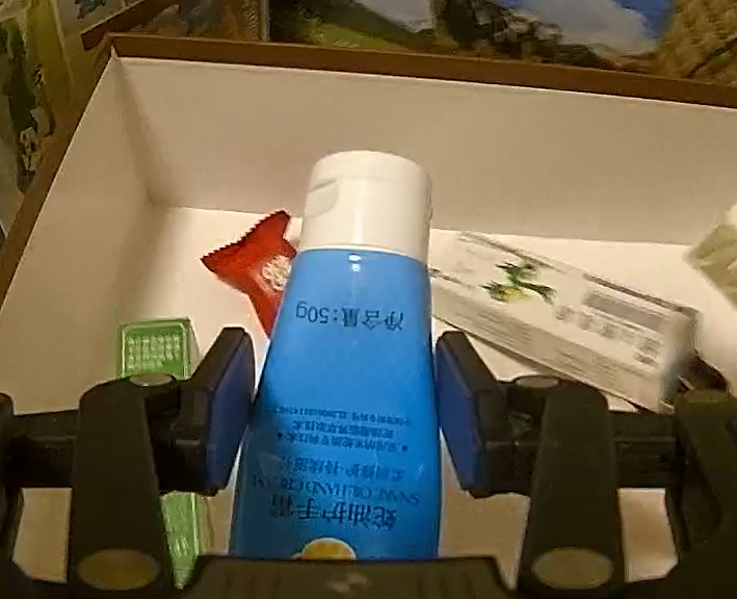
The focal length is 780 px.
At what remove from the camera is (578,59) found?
0.374m

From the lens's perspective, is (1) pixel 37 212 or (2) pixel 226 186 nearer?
(1) pixel 37 212

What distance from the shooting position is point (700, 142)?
0.336 metres

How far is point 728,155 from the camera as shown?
1.118ft

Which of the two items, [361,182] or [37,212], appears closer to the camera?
[361,182]

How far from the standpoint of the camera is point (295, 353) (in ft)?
0.483

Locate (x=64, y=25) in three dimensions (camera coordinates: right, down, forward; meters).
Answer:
(-0.132, -0.115, 0.301)

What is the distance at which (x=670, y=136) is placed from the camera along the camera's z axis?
33.5cm

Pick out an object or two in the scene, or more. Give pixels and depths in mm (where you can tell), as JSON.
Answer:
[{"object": "green packet", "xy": [156, 358]}, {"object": "red candy wrapper", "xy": [263, 264], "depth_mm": 361}, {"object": "blue tube", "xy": [343, 384], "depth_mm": 143}, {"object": "long white carton", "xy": [559, 321], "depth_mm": 323}, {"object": "open brown box", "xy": [575, 98], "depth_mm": 322}]

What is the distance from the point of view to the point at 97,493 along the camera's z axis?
0.077 metres

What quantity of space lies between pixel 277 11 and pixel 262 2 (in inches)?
2.14

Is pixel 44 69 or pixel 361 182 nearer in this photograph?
pixel 361 182

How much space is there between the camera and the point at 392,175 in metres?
0.157

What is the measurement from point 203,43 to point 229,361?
221 millimetres

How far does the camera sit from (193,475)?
0.108 metres

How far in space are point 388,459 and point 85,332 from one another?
0.222 meters

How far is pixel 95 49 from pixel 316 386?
24.8 cm

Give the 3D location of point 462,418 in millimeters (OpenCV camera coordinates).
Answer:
(15, 19, 123)
